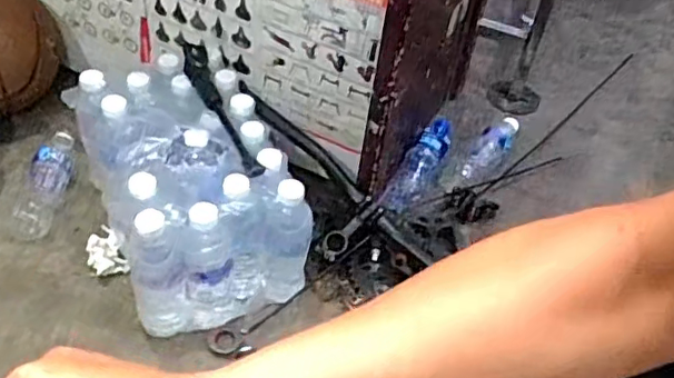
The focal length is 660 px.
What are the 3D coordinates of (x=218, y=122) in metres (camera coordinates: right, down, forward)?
(-0.166, -0.093, 0.926)

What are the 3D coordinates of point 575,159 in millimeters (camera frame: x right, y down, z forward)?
(445, -55, 1231)

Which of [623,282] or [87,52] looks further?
[87,52]

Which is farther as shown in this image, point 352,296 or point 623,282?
point 352,296

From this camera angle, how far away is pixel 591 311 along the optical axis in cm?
30.8

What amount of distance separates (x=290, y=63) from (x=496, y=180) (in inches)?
16.53

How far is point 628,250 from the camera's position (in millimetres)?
312

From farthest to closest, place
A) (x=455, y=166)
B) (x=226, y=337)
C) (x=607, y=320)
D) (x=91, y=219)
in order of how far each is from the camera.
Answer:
(x=455, y=166), (x=91, y=219), (x=226, y=337), (x=607, y=320)

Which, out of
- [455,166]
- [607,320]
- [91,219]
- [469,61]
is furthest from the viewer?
[469,61]

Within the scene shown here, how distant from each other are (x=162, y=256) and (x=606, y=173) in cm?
84.3

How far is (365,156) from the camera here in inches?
37.56

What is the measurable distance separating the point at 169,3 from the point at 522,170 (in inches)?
26.25

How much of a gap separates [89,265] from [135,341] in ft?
0.475

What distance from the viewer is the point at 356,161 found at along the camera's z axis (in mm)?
1080

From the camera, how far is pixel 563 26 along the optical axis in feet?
4.796

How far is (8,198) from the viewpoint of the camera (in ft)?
3.484

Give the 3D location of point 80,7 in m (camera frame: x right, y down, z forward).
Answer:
(-0.438, -0.311, 1.129)

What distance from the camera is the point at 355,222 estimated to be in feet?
3.206

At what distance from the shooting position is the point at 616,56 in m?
1.505

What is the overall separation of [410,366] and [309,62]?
724 mm

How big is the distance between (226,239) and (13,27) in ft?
1.776

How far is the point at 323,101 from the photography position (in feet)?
3.334
